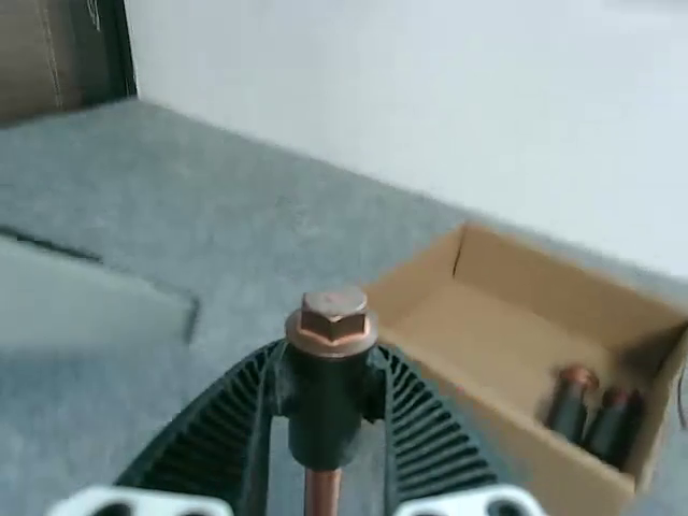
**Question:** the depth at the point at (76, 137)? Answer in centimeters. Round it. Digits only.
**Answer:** 56

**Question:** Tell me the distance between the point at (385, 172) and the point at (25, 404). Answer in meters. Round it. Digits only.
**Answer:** 0.39

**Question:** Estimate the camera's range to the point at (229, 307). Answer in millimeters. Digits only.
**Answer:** 326

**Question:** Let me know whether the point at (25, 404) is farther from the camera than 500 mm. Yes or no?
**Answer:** no

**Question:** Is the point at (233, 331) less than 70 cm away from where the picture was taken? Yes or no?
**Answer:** yes

